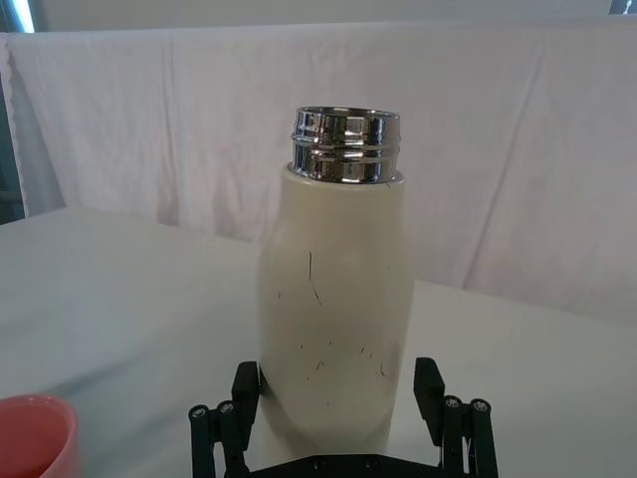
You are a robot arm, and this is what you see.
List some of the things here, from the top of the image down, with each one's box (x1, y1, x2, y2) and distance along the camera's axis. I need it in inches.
- white cloth: [0, 18, 637, 322]; 18.2 in
- pink cup: [0, 395, 80, 478]; 7.8 in

